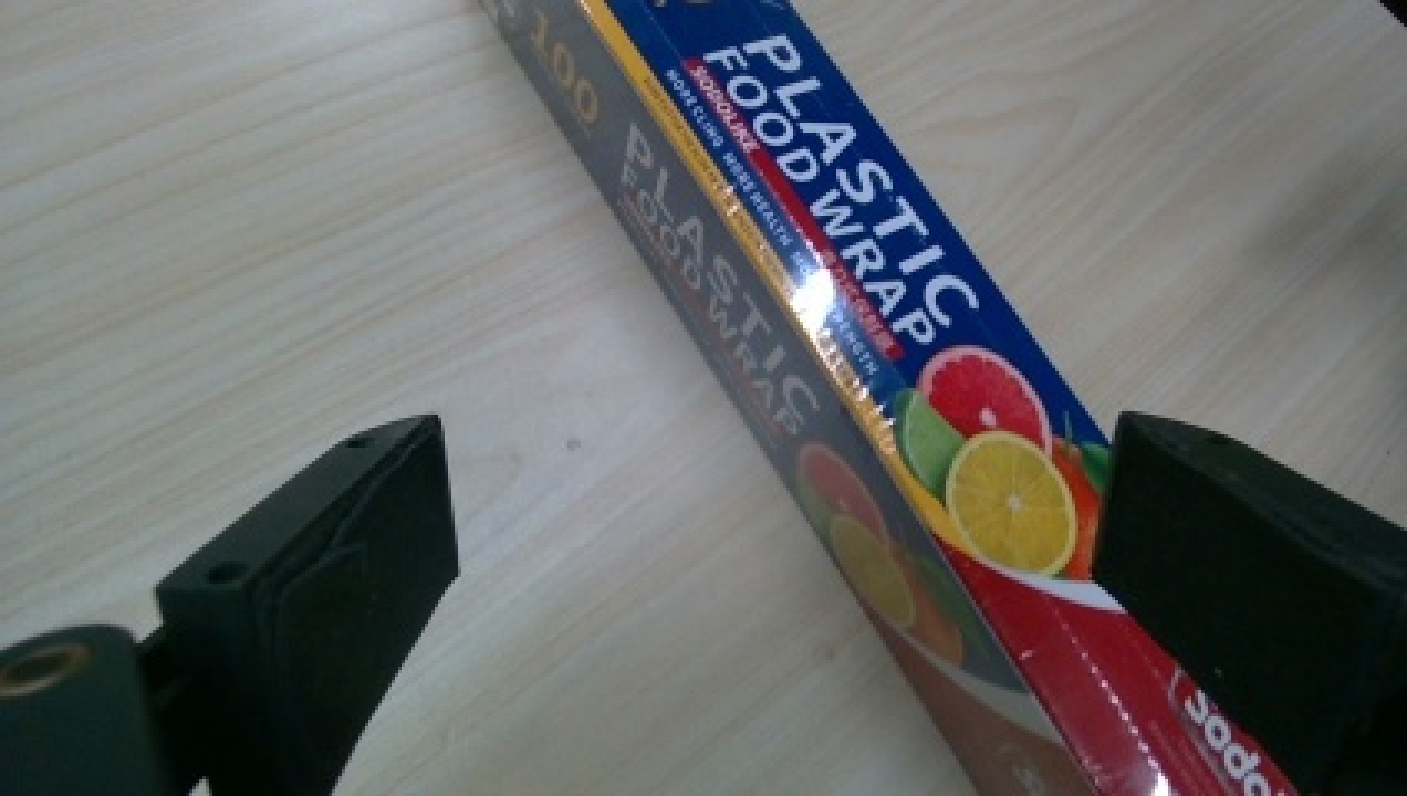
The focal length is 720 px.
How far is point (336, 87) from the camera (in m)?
0.206
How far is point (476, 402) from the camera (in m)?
0.187
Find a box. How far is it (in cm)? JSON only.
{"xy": [907, 402], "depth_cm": 15.1}
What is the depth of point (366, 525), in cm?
7.4
